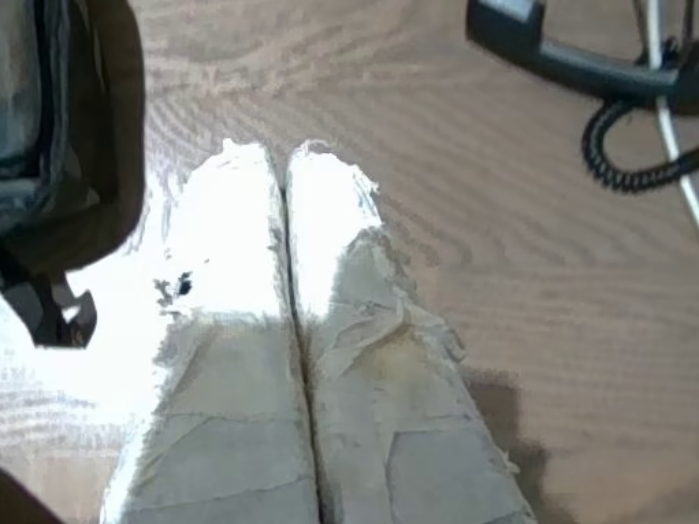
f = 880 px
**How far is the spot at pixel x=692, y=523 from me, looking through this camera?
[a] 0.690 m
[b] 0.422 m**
[a] 0.690 m

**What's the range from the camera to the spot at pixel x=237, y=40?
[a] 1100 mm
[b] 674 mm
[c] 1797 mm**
[b] 674 mm

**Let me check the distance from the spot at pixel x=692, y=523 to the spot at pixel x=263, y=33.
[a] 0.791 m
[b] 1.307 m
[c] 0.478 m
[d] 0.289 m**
[c] 0.478 m

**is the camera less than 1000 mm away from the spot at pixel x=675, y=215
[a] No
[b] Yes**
[b] Yes

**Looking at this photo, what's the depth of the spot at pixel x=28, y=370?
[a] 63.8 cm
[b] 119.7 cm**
[a] 63.8 cm

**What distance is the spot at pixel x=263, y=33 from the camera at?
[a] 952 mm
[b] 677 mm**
[b] 677 mm

